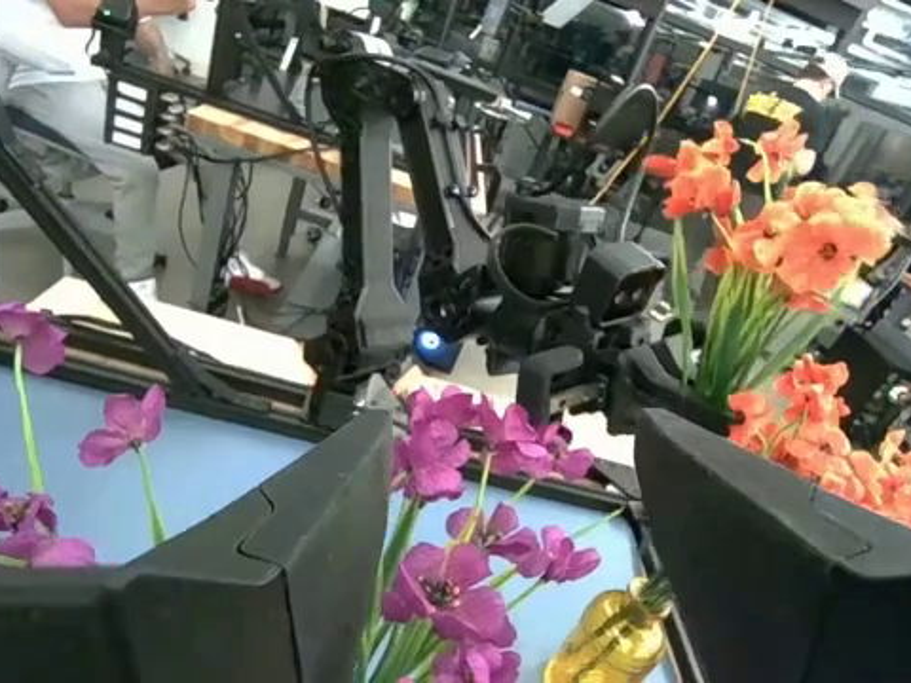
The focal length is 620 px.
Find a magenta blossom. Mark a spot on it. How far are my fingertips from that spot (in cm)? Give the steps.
Where the fingertips would meet: pixel (531, 440), depth ≈ 10.9 cm
Magenta blossom: pixel (29, 329), depth ≈ 24.1 cm
Forward = object depth - fingertip depth = 24.1 - 10.9 = 13.2 cm
Right of the fingertips ≈ -18.5 cm
Down from the fingertips ≈ -2.1 cm
Distance = √(forward² + right² + down²) = √(13.2² + (-18.5)² + (-2.1)²) = 22.8 cm
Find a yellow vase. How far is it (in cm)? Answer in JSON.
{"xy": [612, 653], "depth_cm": 45.1}
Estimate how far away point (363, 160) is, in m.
0.566
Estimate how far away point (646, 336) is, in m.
0.411
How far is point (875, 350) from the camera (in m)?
3.221
